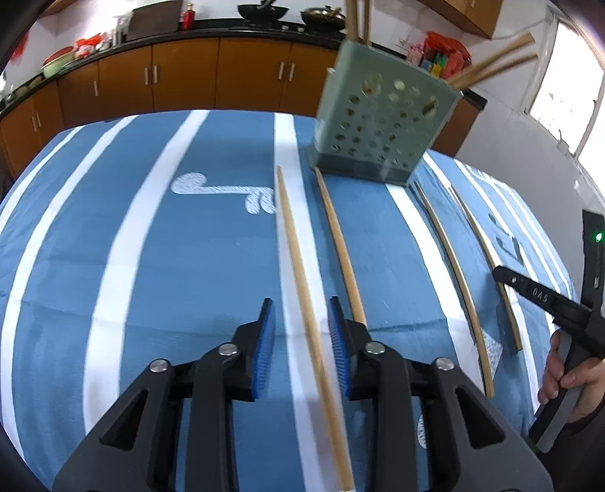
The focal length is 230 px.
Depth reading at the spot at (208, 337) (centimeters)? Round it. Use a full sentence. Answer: As far as I can tell, the spot at (208, 337) is 12 cm from the camera.
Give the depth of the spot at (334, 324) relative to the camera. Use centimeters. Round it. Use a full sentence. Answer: In camera coordinates, the spot at (334, 324) has a depth of 10 cm.
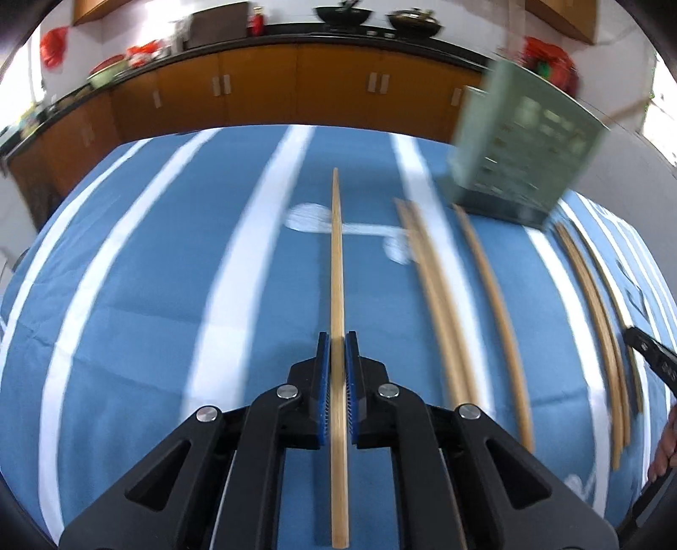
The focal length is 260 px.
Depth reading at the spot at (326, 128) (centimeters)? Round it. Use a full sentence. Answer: As far as I can tell, the spot at (326, 128) is 30 cm from the camera.
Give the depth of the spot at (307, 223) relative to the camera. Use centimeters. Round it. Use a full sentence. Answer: In camera coordinates, the spot at (307, 223) has a depth of 18 cm.
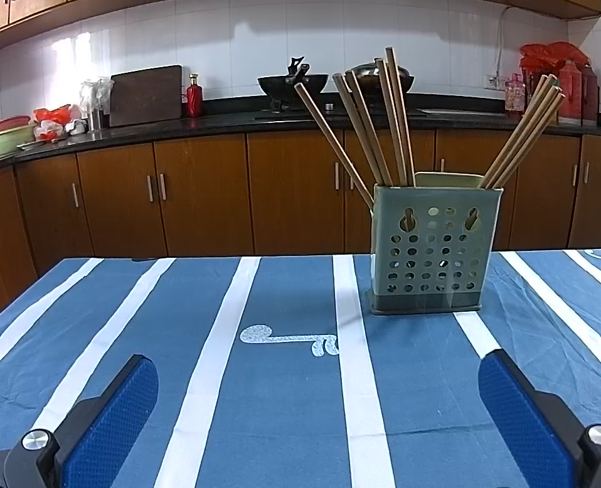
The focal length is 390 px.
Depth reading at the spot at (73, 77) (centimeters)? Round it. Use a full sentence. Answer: As far as I can tell, the spot at (73, 77) is 180 cm from the camera.
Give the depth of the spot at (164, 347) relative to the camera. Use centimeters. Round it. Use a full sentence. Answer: In camera coordinates, the spot at (164, 347) has a depth of 36 cm.
